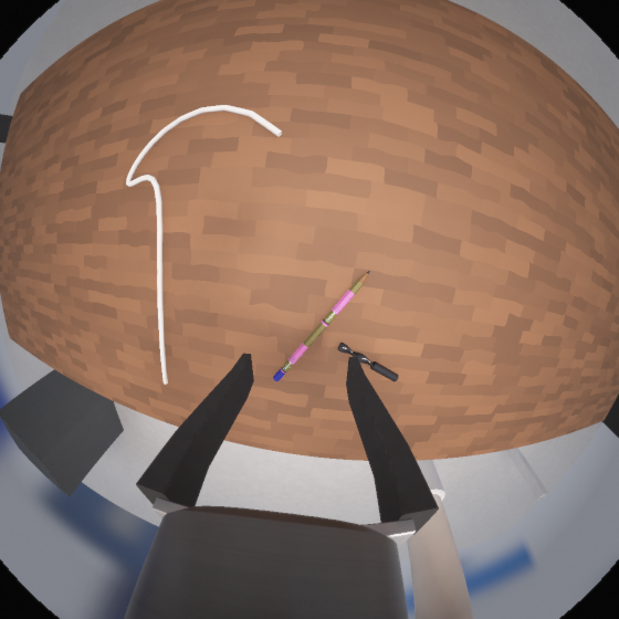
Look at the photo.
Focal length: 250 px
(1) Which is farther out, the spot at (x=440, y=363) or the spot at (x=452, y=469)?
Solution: The spot at (x=452, y=469).
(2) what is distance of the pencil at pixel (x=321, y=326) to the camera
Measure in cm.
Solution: 22.1 cm.
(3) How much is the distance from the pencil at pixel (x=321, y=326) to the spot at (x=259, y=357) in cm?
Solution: 7.2 cm.
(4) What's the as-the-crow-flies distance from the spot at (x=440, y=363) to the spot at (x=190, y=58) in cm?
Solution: 43.6 cm.
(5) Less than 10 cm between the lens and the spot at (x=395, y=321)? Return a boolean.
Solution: False
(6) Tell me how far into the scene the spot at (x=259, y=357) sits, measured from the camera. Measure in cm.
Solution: 24.2 cm.
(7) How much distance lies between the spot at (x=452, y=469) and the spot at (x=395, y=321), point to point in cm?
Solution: 214.8 cm.
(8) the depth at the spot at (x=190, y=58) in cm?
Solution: 14.6 cm.
